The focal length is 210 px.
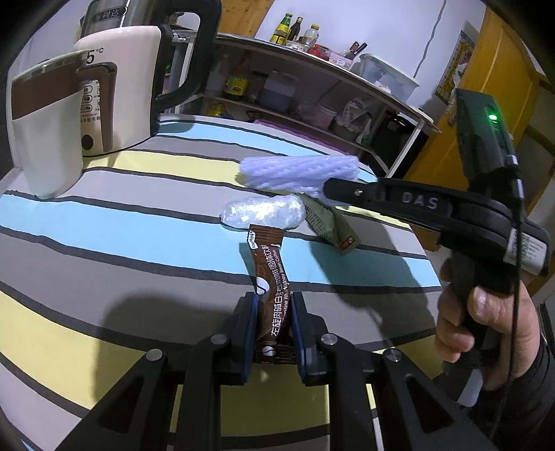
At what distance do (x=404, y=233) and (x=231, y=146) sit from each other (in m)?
0.27

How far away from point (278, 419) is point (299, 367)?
0.05 metres

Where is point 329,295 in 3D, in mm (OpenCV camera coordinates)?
(42, 41, 157)

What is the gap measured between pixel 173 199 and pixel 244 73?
104.0 cm

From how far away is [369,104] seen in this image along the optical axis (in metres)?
0.81

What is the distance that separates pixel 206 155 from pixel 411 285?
281 mm

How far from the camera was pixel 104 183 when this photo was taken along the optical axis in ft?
0.50

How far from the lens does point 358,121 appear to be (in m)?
0.95

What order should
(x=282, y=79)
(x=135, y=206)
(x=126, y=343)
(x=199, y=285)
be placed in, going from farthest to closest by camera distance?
(x=282, y=79) → (x=135, y=206) → (x=199, y=285) → (x=126, y=343)

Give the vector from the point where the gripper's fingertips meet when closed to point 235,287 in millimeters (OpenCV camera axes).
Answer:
(-26, -5, 6)

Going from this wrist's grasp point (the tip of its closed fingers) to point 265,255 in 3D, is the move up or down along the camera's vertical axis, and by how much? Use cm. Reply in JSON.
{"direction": "up", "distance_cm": 2.7}

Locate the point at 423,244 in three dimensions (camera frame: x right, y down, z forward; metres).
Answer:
(1.103, 0.016, 1.306)

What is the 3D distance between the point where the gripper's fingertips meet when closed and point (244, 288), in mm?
22

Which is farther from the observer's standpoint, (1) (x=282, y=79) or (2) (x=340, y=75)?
(1) (x=282, y=79)

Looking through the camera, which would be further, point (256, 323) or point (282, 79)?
point (282, 79)

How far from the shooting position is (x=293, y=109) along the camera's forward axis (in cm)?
96.3

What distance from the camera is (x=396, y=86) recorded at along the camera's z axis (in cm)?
73.6

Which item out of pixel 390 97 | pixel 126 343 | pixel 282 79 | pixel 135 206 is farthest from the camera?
pixel 282 79

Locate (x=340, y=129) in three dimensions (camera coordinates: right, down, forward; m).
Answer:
(0.353, -0.608, 0.994)

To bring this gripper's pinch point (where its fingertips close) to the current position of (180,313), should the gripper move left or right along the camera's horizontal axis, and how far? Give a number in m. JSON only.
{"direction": "left", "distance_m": 0.056}

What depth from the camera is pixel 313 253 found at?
0.18m

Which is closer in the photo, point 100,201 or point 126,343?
point 126,343

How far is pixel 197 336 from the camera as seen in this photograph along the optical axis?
0.11 metres

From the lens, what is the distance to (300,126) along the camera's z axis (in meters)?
1.01

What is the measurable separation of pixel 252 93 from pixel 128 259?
3.685 ft

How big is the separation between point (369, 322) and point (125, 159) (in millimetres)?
292

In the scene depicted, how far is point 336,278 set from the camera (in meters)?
0.17
